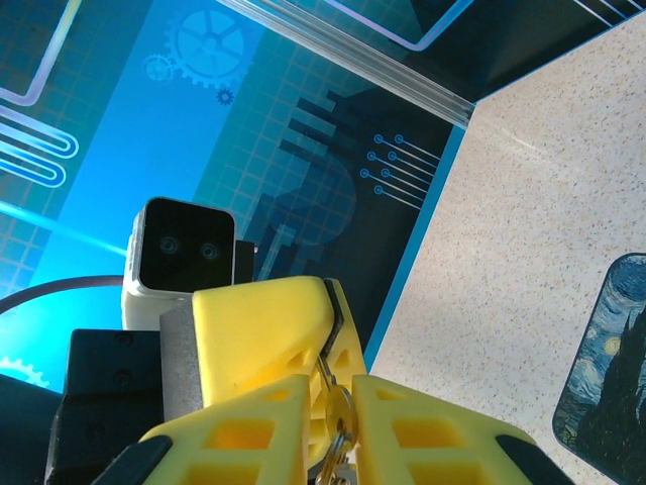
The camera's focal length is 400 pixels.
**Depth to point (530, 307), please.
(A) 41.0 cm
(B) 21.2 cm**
A

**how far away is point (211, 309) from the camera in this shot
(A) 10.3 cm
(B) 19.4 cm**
A

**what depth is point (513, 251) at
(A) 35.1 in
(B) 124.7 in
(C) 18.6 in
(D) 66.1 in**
C

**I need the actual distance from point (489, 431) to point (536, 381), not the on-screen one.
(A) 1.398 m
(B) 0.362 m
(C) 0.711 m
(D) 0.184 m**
B

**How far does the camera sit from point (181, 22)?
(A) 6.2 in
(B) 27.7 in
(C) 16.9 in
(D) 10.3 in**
B

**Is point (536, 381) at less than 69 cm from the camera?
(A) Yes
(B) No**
A

